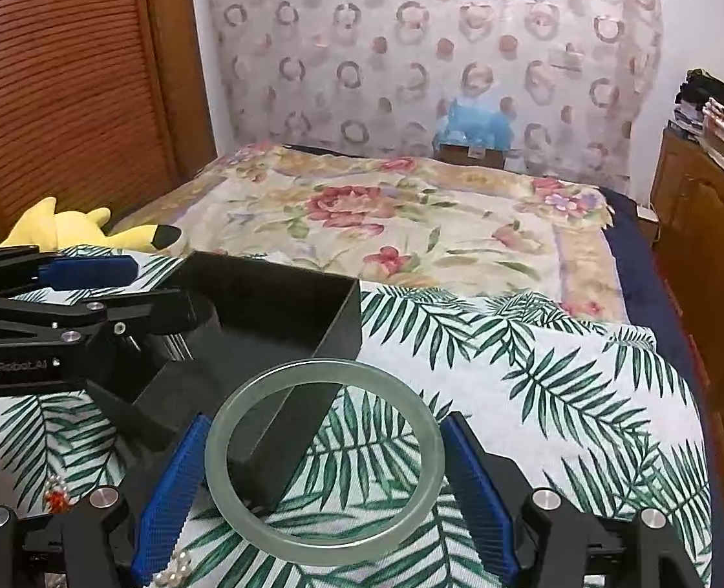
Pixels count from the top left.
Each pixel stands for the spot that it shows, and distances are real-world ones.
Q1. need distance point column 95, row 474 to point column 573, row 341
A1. about 33.8cm

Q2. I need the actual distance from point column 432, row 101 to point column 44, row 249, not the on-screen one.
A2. about 178.9cm

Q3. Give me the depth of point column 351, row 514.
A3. about 17.7cm

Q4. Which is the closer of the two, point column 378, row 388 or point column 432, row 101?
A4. point column 378, row 388

